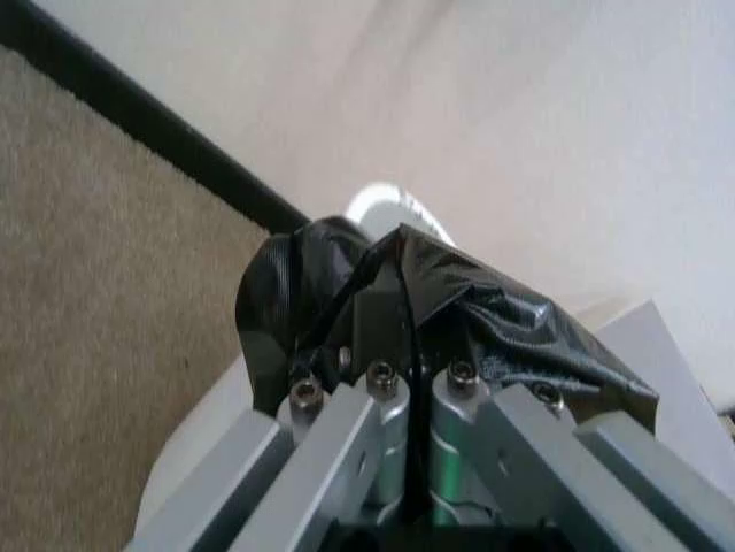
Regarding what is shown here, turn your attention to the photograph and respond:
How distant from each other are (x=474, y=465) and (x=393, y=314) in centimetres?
4.0

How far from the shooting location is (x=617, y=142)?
1.861ft

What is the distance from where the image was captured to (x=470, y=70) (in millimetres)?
465

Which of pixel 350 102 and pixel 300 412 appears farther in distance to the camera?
pixel 350 102

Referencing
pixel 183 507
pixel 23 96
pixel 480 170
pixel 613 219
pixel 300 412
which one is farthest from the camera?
pixel 613 219

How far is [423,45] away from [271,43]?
0.575ft

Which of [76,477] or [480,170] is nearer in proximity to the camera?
[76,477]

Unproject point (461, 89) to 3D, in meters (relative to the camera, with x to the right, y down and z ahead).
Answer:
(0.123, -0.185, 0.480)

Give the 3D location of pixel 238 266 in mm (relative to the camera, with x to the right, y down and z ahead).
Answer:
(-174, -13, 505)

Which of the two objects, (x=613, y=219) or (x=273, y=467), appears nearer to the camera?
(x=273, y=467)

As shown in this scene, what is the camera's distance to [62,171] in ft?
1.214

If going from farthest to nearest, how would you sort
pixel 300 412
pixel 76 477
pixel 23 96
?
pixel 23 96, pixel 76 477, pixel 300 412

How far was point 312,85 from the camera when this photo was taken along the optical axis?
449 millimetres

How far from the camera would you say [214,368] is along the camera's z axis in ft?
1.390

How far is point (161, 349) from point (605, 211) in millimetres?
722

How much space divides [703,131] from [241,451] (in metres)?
0.771

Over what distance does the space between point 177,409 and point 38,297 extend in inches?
5.48

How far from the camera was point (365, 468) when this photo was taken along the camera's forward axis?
79 mm

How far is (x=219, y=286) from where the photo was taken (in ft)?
1.541

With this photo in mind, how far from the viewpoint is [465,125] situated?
0.517 metres

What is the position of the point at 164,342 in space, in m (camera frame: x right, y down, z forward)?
(-0.213, 0.050, 0.389)

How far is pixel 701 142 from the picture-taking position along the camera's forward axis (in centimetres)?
58.9

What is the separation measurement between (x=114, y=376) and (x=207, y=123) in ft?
0.808
